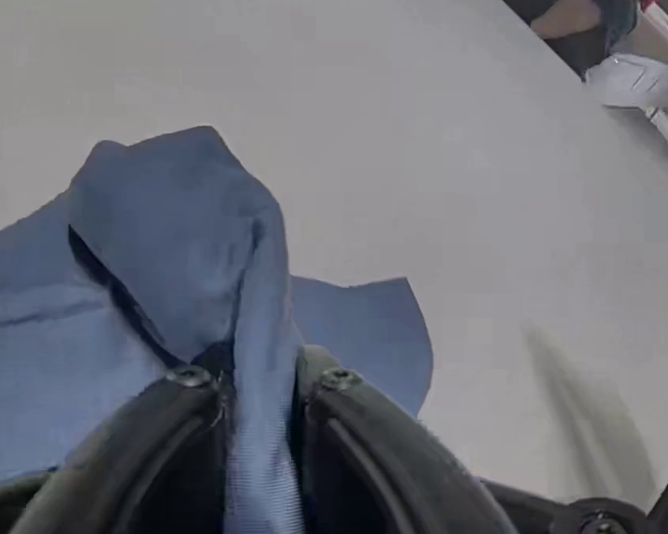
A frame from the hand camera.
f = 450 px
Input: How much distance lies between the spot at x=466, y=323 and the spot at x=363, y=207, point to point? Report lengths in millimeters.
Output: 91 mm
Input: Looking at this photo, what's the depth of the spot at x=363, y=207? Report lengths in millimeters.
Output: 267 mm
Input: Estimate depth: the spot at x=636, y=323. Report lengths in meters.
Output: 0.342 m
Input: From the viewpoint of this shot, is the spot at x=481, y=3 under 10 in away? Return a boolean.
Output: false
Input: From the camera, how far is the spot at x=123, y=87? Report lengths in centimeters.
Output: 23.6 cm
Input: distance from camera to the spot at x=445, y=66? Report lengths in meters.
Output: 0.416 m
